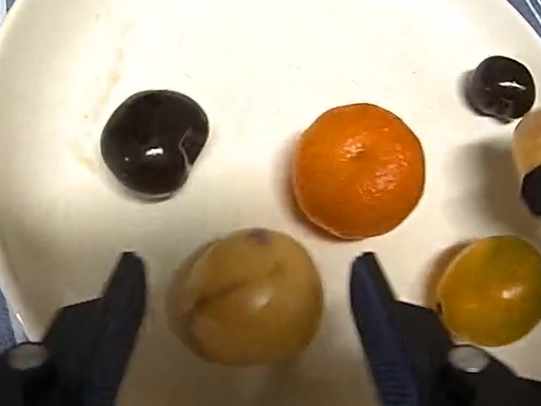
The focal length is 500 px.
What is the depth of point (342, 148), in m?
0.15
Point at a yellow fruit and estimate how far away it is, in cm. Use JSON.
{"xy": [495, 292], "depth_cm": 14.0}
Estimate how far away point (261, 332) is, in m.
0.13
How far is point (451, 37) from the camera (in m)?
0.23
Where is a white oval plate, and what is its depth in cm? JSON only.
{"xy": [270, 6], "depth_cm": 21.9}
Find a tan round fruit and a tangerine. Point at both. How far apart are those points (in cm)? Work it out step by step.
Tan round fruit: at (247, 299), depth ≈ 12.8 cm
Tangerine: at (359, 164), depth ≈ 15.1 cm
Offset across the image ≈ 4.9 cm
Depth offset = 15.1 - 12.8 = 2.3 cm
Total distance = sqrt(offset across the image^2 + depth offset^2) = sqrt(4.9^2 + 2.3^2) = 5.4 cm
